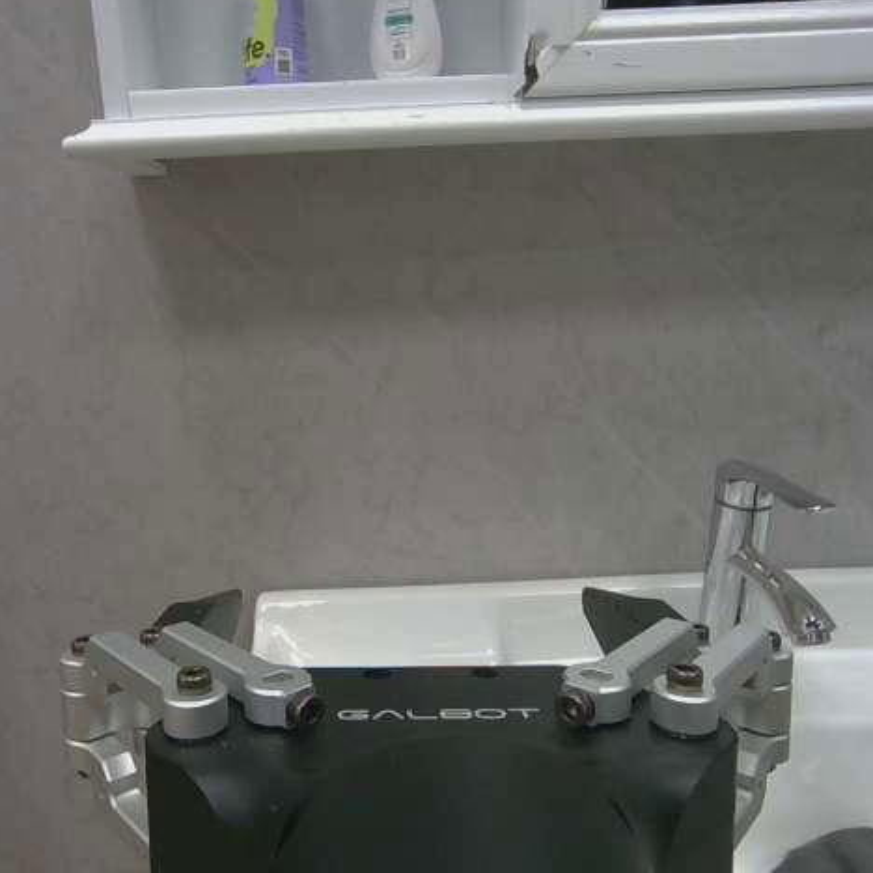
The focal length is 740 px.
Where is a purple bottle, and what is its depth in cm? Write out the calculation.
Pixel: (275, 43)
Edge pixels: (253, 31), (305, 28)
Span in the image = √((305 − 253)² + (31 − 28)²) = 52 px
Physical span ≈ 3.6 cm
Distance from the camera = focal length × physical span / span in the image = 740 × 3.6 / 52 = 51.2 cm
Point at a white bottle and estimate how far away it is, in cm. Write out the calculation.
Pixel: (403, 38)
Edge pixels: (372, 27), (439, 27)
Span in the image = 439 − 372 = 67 px
Physical span ≈ 4.4 cm
Distance from the camera = focal length × physical span / span in the image = 740 × 4.4 / 67 = 48.6 cm
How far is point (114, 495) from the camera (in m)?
0.643
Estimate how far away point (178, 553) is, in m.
0.655
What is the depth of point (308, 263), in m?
0.590
